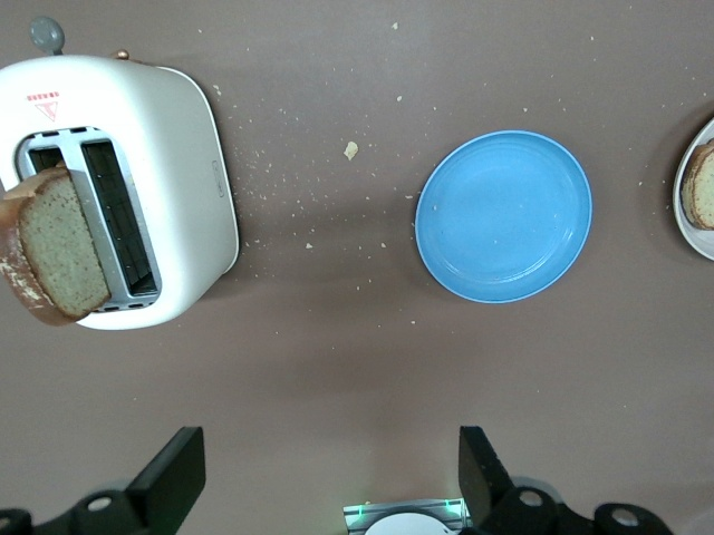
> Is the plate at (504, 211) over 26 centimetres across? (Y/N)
N
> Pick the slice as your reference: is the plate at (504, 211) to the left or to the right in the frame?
Right
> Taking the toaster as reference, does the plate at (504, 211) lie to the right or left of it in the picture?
Right
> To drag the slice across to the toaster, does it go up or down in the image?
Up
